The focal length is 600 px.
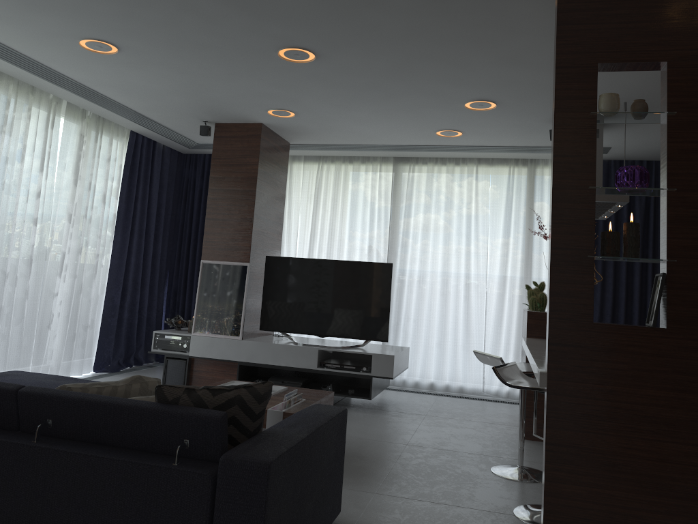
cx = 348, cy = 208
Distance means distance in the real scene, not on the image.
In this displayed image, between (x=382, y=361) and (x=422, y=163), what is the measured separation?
2.59 metres

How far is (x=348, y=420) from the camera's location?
4793mm

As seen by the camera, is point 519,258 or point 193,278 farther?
point 193,278

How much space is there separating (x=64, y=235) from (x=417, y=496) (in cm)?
406

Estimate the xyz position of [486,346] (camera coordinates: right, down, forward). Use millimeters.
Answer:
(1463, 1469, 6415)

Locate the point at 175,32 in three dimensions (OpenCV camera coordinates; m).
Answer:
(-1.09, -1.10, 3.77)

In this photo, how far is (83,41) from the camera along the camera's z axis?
4030 millimetres

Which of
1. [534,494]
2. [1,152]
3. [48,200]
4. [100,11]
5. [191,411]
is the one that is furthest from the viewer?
[48,200]

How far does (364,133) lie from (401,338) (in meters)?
2.34

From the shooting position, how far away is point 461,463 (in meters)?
3.80

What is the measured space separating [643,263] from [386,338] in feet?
9.37

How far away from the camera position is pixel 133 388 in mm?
2358

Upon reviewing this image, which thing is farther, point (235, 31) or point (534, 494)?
point (235, 31)

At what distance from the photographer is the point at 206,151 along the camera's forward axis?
288 inches

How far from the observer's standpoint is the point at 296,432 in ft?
7.31

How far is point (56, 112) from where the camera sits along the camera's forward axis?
5.47 metres

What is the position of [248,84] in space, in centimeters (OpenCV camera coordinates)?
(-78, -96, 469)

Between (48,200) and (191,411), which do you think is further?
(48,200)

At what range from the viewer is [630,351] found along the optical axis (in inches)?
96.1

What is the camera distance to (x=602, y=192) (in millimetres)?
2619

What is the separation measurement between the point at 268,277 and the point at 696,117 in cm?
403

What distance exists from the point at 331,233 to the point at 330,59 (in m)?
3.22

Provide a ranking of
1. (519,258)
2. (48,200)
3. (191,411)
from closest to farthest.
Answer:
1. (191,411)
2. (48,200)
3. (519,258)
